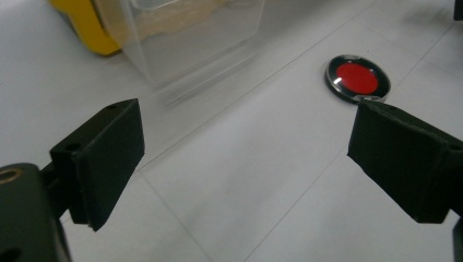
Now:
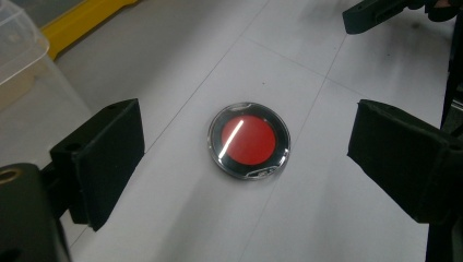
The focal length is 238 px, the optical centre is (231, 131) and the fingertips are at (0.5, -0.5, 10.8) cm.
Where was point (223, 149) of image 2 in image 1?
[337, 78]
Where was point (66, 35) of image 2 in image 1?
out of view
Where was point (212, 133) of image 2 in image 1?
[329, 69]
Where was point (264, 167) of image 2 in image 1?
[369, 96]
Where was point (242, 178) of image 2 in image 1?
[351, 98]
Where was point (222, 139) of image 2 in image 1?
[336, 73]
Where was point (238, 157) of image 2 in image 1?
[348, 86]
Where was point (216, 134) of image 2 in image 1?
[332, 70]
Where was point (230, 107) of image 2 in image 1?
[343, 56]
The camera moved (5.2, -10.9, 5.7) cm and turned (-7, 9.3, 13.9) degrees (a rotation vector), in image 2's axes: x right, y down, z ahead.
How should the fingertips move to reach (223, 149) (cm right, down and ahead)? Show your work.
Same point in image 1: (337, 78)
Lens distortion: small
With the camera's turn undone = (337, 78) rotated by (7, -9.3, -13.9) degrees = (278, 31)
Parallax in y = 31 - 149 = -118 px
Pixels from centre = 31 - 131 = -100 px
Depth = (focal length · move down - pixels from centre · move ahead) / parallax = (238 · (-10.9) - (-100) · 5.7) / (-118) = (-2594.2 - (-570)) / (-118) = -2024.2 / (-118) = 17.2 cm
Right of the camera = (x - centre x) · depth / focal length = (223 - 231) · 17.2 / 238 = -0.6 cm
Down from the camera = (y - centre y) · depth / focal length = (149 - 131) · 17.2 / 238 = 1.3 cm
Offset = (right, down, depth) - fingertips = (-0.6, 1.3, 17.2) - (0.5, -0.5, 10.8) = (-1.1, 1.8, 6.4) cm
Between the fingers? no
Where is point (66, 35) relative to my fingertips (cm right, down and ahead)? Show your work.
Same point in image 1: out of view, so can't triangulate
Depth ≈ 19.0 cm
Right of the camera ≈ -13.4 cm
Down from the camera ≈ -7.8 cm
Offset = (right, down, depth) - fingertips = (-13.4, -7.8, 19.0) - (0.5, -0.5, 10.8) = (-13.9, -7.3, 8.2) cm
Between the fingers? no
